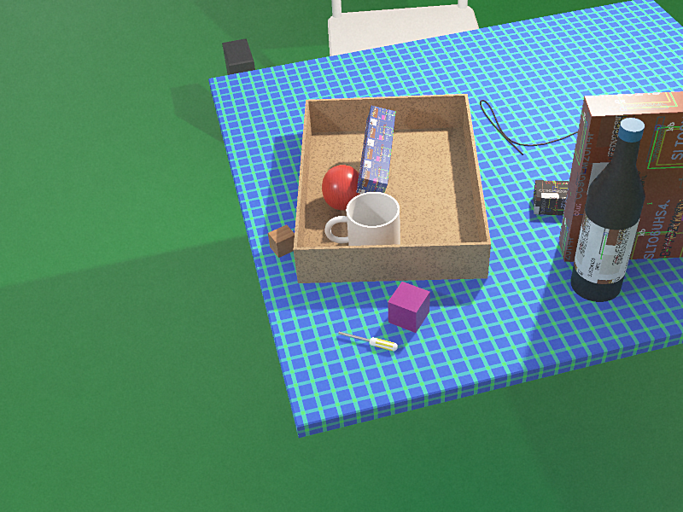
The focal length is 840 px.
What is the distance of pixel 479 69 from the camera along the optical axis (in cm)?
173.5

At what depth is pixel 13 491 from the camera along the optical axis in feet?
6.420

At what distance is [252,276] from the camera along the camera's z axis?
241.1 cm

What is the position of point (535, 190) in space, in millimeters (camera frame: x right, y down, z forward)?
(326, -110, 1405)

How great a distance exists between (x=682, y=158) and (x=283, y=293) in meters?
0.622

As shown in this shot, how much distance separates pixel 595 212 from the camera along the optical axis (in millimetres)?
1161

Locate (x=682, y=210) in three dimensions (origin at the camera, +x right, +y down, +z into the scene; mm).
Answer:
(511, -68, 1252)

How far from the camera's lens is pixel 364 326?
126.0 cm

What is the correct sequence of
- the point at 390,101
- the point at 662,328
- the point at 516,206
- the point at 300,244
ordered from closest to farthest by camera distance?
1. the point at 662,328
2. the point at 300,244
3. the point at 516,206
4. the point at 390,101

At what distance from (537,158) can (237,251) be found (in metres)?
1.187

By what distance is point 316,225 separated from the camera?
1.420 m

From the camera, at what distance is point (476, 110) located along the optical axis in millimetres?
1634

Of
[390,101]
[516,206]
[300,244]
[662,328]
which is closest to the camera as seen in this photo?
[662,328]

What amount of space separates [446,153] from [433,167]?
0.159ft

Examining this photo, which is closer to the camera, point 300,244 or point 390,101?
point 300,244

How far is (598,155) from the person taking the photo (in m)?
1.179

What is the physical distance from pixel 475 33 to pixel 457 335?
0.861 meters

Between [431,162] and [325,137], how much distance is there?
0.214m

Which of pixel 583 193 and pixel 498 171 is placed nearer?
pixel 583 193

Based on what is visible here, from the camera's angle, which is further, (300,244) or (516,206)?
(516,206)

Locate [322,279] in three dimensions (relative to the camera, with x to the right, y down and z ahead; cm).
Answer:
(-3.0, 3.7, 132.3)

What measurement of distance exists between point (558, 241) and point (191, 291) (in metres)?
1.291

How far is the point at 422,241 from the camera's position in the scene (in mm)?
1379
